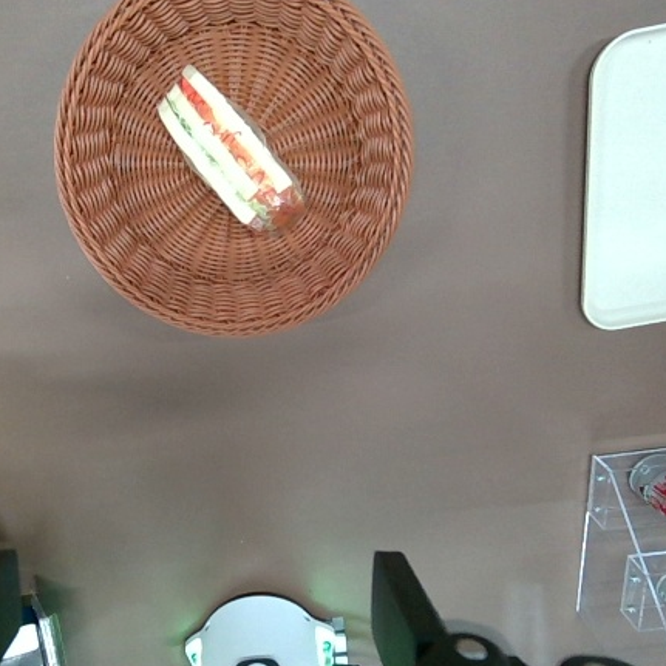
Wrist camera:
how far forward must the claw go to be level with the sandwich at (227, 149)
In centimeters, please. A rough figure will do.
Looks like 31 cm.
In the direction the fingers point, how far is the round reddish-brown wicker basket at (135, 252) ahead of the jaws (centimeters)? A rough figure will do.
Something like 41 cm.
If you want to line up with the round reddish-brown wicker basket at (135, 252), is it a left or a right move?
Left, no doubt.
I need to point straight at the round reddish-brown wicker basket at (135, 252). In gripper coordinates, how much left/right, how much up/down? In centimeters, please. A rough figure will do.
Go 9 cm to the left and 9 cm up.
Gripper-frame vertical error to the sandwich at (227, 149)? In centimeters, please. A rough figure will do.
The TCP, moving up or down in the tool frame to center on the sandwich at (227, 149), needs to go 17 cm up.
